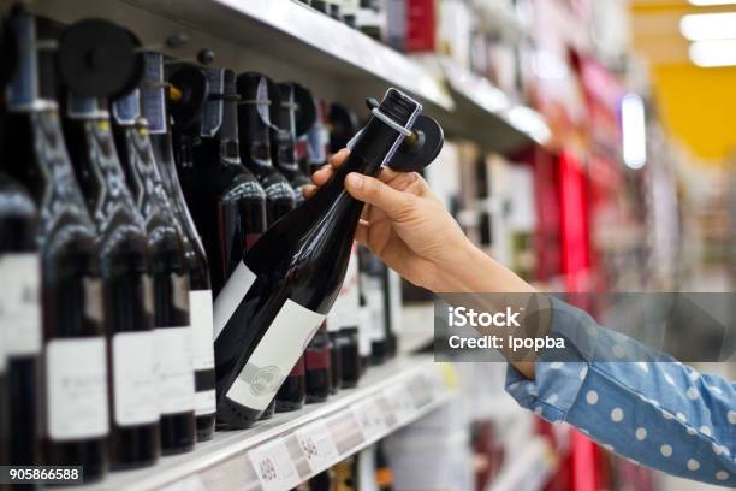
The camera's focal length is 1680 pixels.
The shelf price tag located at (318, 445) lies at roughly 4.5 ft from the camera.
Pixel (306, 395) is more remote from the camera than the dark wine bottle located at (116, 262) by 1.1 ft.
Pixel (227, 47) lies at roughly 5.4 ft from the camera.
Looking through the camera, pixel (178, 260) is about 4.0 ft away.
